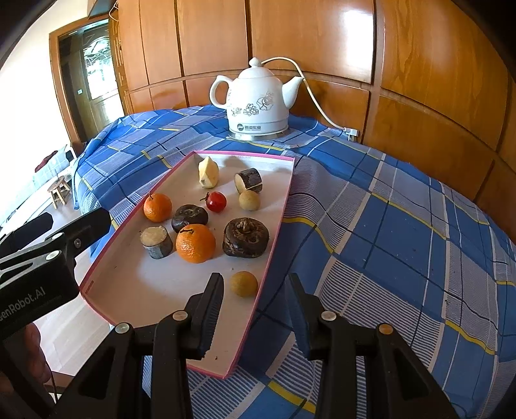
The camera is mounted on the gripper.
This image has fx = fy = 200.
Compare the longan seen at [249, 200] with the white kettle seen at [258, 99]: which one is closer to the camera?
the longan
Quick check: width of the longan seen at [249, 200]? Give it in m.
0.027m
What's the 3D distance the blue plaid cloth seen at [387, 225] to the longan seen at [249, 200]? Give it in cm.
20.0cm
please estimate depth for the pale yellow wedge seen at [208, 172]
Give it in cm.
27.6cm
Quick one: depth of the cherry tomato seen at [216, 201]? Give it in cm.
24.3cm
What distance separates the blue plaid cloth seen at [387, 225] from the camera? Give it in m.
0.239m
